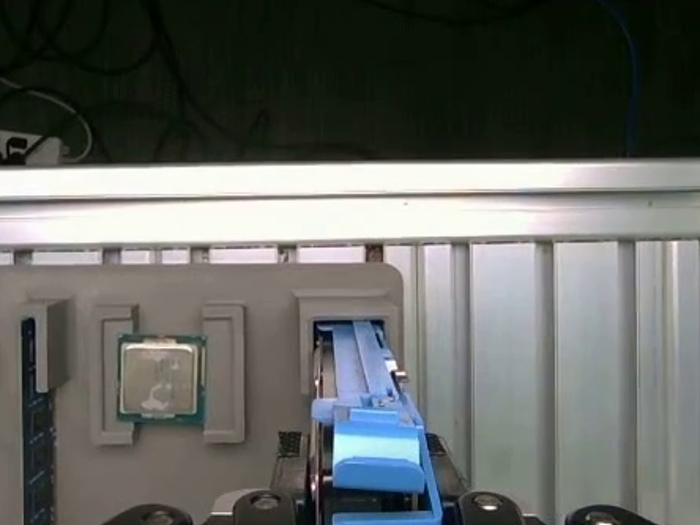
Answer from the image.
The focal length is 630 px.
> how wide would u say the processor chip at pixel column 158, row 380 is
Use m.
The processor chip at pixel column 158, row 380: about 0.036 metres.
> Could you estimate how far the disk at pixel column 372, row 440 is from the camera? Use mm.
128 millimetres.
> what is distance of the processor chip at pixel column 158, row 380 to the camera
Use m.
About 0.264 metres.
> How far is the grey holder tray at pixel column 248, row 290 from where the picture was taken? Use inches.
That's 11.0 inches.
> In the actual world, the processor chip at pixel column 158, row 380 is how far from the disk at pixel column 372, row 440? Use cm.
16.0 centimetres or so.
